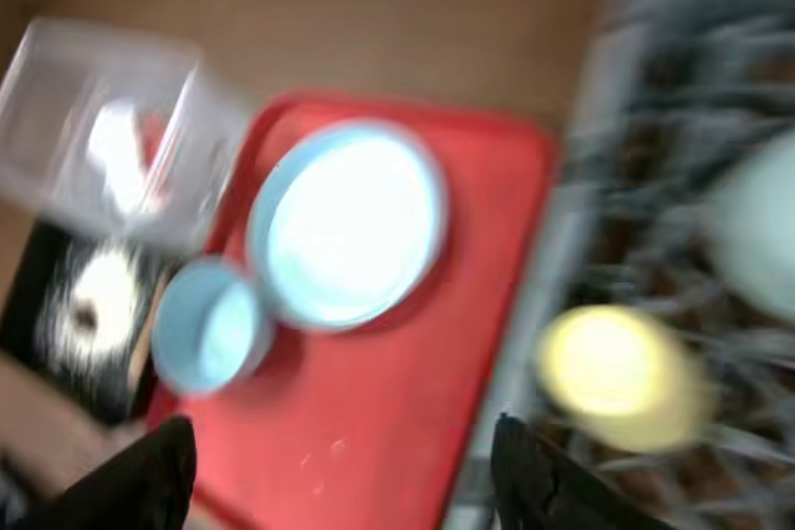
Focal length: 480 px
Where is the green bowl at <767, 221> left-right relative to the gripper fingers, and how far?
Options: right by 20.9 centimetres | left by 20.9 centimetres
=> right by 20.9 centimetres
